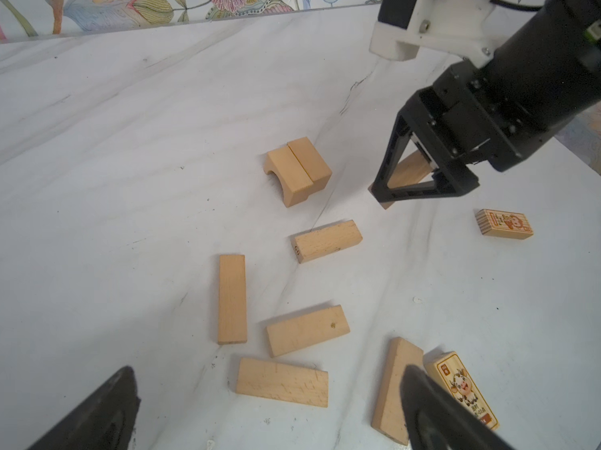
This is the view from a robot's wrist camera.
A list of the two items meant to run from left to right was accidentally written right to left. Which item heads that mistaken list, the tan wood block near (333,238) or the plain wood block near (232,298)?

The tan wood block

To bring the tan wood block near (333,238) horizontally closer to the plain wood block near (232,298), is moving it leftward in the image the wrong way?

No

